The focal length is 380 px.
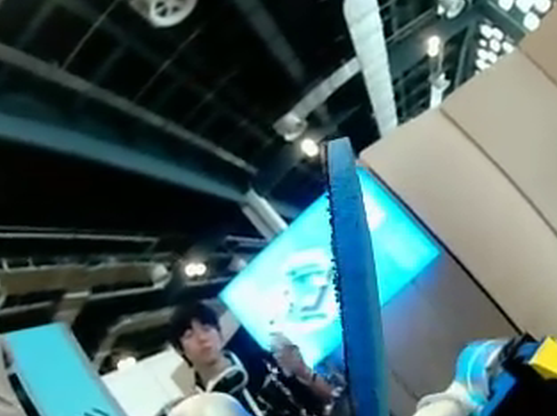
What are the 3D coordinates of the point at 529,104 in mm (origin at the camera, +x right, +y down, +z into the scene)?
(1548, -786, 2006)

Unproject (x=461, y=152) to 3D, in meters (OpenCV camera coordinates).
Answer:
(1.068, -0.380, 2.061)

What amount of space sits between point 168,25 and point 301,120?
2609mm

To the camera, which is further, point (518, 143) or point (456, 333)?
point (518, 143)

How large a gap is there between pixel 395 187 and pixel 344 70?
386.2 cm

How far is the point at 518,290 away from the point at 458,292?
0.371 meters

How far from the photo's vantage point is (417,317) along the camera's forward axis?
183.6 cm

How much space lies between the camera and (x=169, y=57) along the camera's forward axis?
4.062 meters

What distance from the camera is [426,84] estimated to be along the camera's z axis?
5.522 meters

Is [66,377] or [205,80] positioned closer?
[66,377]

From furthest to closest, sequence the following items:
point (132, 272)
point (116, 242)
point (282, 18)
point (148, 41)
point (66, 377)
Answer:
point (132, 272), point (116, 242), point (282, 18), point (148, 41), point (66, 377)

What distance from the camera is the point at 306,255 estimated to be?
1.947 metres

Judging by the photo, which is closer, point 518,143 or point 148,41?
point 518,143

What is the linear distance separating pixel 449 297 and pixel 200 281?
15.113ft

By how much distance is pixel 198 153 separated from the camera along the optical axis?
537.4cm

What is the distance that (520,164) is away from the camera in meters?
1.971

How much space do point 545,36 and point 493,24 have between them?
3781mm

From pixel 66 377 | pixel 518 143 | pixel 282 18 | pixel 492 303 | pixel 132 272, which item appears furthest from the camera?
pixel 132 272

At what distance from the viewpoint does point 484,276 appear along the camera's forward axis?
5.758ft

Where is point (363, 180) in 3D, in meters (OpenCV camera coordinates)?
(0.440, -0.150, 1.937)

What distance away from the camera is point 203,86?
15.377 ft

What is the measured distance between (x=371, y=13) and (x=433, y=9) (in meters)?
1.544

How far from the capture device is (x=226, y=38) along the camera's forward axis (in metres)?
4.274
